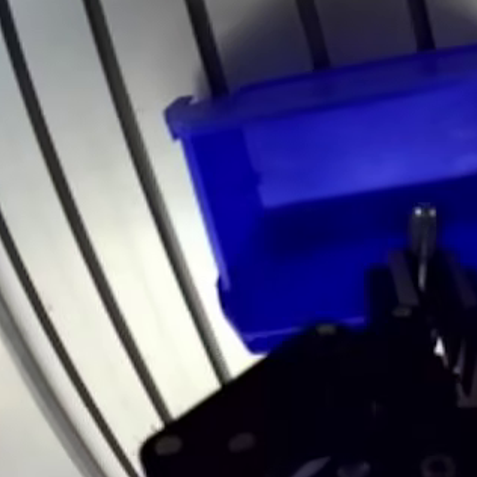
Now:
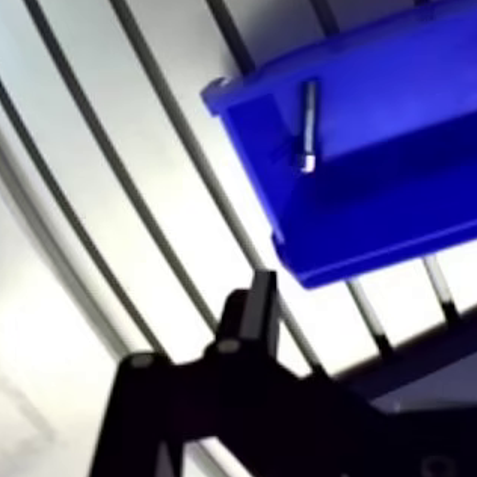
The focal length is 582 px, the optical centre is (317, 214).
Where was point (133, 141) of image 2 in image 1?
[78, 149]
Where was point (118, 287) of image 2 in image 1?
[39, 305]
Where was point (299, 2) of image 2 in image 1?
[291, 26]
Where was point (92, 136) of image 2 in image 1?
[34, 136]
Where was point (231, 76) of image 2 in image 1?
[201, 96]
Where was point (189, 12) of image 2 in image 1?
[165, 16]
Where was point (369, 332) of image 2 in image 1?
hidden
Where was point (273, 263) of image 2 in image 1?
[212, 307]
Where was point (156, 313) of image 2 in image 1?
[76, 339]
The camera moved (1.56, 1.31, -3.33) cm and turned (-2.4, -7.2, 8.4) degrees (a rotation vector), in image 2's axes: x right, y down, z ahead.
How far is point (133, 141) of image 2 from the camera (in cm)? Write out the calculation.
Match in image 1: (78, 149)
Lens distortion: too large to triangulate
Depth by eye ≈ 32.8 cm
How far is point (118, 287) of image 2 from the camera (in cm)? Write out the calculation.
Match in image 1: (39, 305)
Lens distortion: too large to triangulate
Depth by eye ≈ 38.2 cm
